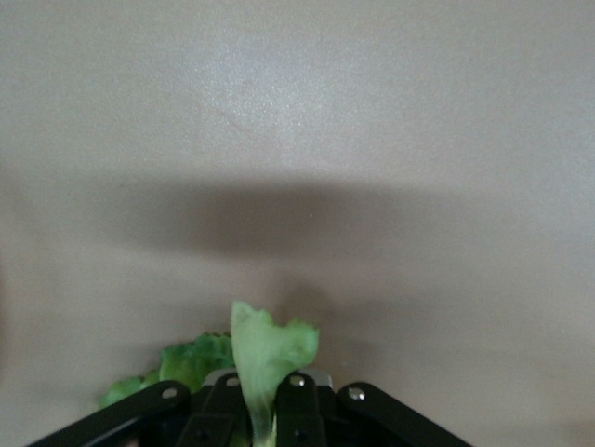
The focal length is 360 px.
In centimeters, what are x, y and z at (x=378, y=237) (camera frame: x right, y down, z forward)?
(3.3, 0.5, 15.0)

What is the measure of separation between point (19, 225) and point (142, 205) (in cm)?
5.1

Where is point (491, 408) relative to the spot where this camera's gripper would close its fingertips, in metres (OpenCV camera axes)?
(0.100, 0.025, 0.001)

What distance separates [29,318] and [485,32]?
0.218 meters

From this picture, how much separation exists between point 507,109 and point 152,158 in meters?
0.142

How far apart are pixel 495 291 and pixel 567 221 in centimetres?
4.2

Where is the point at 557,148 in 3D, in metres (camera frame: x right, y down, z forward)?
(0.105, -0.031, 0.145)

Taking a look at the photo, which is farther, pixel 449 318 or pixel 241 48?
pixel 449 318

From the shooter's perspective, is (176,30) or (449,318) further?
(449,318)

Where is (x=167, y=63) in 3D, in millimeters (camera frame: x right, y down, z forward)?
(-50, -61, 136)

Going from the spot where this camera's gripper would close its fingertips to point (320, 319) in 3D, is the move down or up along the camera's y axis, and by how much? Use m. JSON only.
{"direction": "up", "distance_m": 0.019}

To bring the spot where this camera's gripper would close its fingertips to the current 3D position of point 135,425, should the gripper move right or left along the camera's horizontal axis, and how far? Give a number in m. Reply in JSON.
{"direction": "left", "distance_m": 0.034}

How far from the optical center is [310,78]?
138mm

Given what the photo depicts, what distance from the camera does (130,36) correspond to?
13.4 centimetres

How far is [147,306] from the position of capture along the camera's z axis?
0.152 metres

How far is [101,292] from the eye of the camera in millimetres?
150

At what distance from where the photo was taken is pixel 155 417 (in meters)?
0.101

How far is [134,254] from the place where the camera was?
148 mm

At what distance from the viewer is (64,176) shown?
0.142 m

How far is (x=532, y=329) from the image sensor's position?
159 mm

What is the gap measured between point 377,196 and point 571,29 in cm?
9.7

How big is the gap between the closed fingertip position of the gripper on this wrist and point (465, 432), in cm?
9.6

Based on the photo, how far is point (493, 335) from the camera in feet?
0.522
